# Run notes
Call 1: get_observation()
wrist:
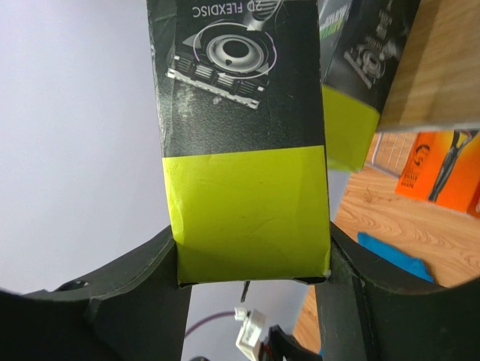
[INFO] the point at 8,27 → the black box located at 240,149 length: 81.6 cm
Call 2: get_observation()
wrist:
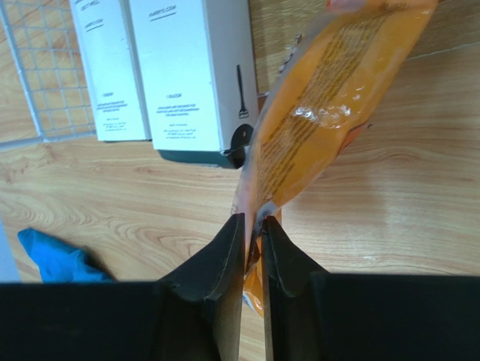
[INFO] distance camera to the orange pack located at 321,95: 11.9 cm
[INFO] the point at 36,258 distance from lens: 49.6 cm
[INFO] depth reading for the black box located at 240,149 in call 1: 10.1 cm
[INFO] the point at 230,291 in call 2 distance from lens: 8.9 cm
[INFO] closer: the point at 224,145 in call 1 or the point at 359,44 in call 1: the point at 224,145 in call 1
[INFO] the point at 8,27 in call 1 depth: 68.8 cm
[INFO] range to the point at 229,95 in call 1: 10.0 cm
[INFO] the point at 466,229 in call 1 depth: 56.5 cm
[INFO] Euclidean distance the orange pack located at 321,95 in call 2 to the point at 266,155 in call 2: 3.0 cm
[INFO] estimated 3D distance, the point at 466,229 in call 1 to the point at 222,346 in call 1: 70.8 cm
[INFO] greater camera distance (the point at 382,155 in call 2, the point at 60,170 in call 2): the point at 60,170 in call 2
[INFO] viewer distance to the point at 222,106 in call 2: 16.8 cm
